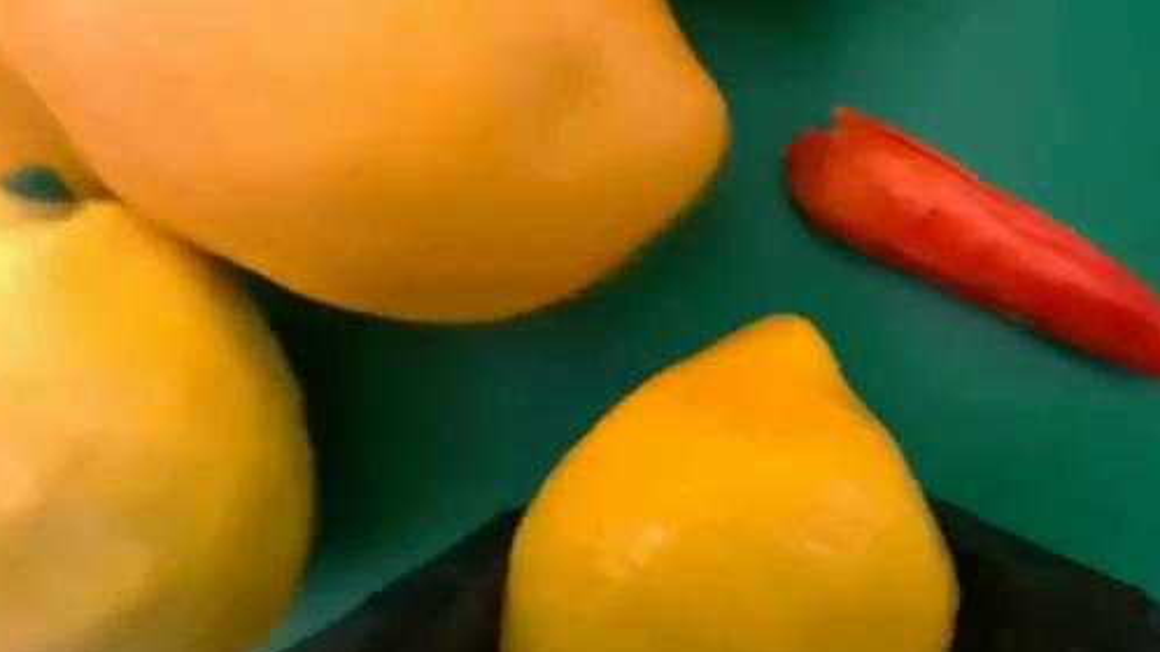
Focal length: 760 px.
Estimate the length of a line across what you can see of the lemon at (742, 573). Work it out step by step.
Real span ≈ 4.7 cm
Edges: (508, 573), (953, 573)
Apparent span = 953 - 508 = 445 px
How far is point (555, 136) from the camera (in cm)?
7.2
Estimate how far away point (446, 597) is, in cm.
7.5
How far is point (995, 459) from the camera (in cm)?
11.2
